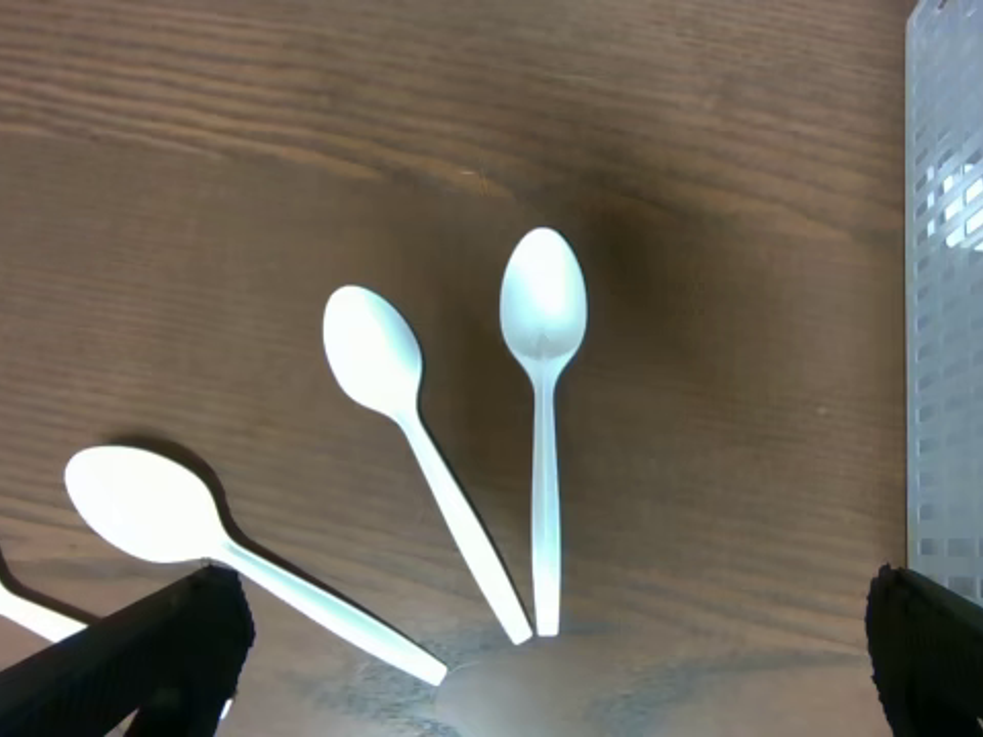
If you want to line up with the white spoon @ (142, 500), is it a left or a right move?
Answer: Left.
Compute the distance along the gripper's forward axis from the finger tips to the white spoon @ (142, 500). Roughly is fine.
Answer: 14 centimeters.
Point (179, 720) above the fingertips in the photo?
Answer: No.
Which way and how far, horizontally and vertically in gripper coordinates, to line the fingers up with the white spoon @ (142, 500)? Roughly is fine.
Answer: Left: 16 centimeters, then down: 9 centimeters.
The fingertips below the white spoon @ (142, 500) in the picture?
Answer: Yes.
